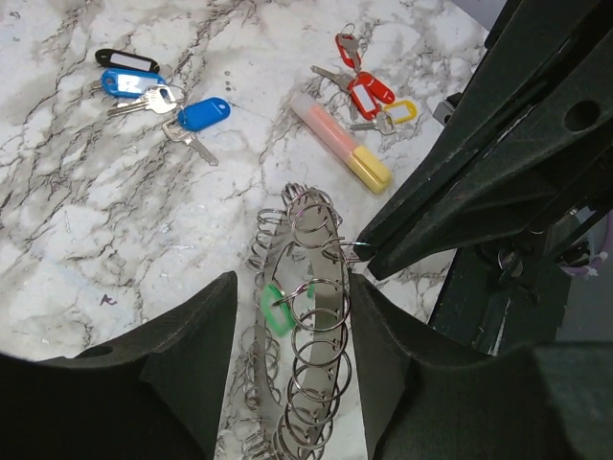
Input: When the gripper slides sideways to push the yellow tag @ (403,110), which side of the gripper leads, left or right, from the camera's view?
A) left
B) right
Output: B
Input: In an unaltered print of this photo, which half, left or right, should you tell a friend to check for the yellow tag @ (403,110)?
A) right
B) left
Output: A
Input: In an image editor, if I drag the blue key @ (207,112) horizontally until it overlaps the gripper, which direction, right or left, do I drag?
A) left
B) right
Output: B
